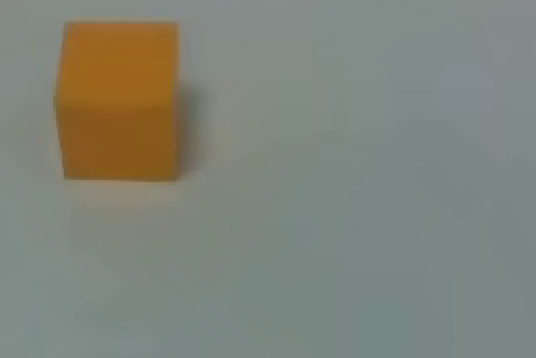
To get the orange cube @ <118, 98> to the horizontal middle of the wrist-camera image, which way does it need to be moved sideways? right
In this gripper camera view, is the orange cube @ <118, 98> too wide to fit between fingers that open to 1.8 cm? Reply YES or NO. YES
